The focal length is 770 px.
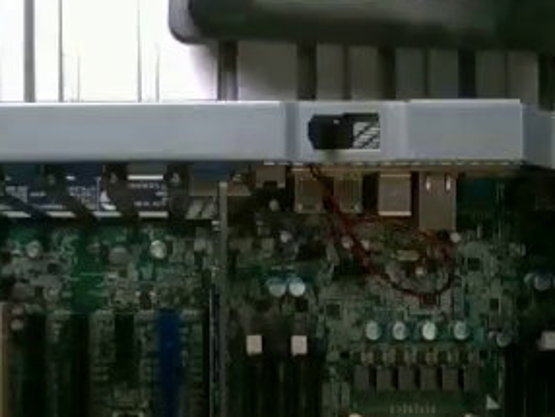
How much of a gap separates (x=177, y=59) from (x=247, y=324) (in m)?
0.137

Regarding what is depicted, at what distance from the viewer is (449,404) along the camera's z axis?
37.4 centimetres

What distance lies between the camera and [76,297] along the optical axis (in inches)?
13.89

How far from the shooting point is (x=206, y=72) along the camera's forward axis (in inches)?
15.39

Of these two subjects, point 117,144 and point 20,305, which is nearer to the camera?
point 117,144

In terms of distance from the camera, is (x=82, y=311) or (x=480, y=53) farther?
(x=480, y=53)

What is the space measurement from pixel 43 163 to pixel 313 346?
18.3 centimetres

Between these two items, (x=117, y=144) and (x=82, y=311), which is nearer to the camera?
(x=117, y=144)

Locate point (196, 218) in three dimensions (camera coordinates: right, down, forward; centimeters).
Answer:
(-3.9, 0.5, 36.4)

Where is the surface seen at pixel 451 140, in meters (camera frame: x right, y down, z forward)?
(0.047, -0.018, 0.225)

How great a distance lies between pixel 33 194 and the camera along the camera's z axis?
0.266 m

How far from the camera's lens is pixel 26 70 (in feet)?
1.236

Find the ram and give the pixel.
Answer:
(218,408)

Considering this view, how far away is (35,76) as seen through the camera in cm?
37.7

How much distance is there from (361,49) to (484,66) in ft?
0.205

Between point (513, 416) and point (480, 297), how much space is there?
5.9cm

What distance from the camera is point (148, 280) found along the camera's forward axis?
1.177ft

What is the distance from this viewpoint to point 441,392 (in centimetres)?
37.3
